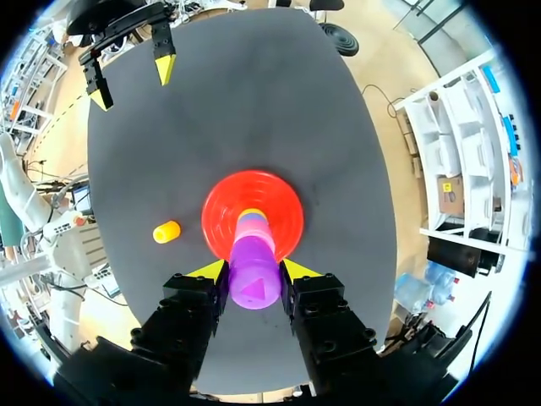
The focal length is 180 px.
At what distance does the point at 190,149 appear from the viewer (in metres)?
0.297

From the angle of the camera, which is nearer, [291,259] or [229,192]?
[229,192]

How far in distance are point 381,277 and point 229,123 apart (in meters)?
0.463

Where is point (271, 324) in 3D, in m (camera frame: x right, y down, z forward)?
(0.024, 0.268, 0.309)

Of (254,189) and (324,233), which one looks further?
(324,233)

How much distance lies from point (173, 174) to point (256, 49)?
31.7 centimetres

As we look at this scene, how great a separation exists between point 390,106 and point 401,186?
26.07 inches

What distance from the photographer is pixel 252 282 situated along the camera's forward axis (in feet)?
0.260

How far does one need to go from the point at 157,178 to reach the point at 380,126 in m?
1.403

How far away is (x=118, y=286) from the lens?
0.300 meters

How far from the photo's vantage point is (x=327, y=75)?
0.295m

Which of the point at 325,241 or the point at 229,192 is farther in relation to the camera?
the point at 325,241

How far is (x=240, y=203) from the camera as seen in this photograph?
0.280 metres

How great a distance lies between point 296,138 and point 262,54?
0.682 feet

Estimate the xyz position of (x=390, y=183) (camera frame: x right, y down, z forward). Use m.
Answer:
(0.951, -0.100, 1.050)

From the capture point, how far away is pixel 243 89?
0.294 meters

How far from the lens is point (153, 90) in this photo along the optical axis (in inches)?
11.33

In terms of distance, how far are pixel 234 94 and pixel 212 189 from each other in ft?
0.600

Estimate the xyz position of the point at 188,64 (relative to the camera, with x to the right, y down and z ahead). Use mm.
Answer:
(-156, -291, 287)

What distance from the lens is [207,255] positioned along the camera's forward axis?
0.304 meters

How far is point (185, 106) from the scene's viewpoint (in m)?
0.293
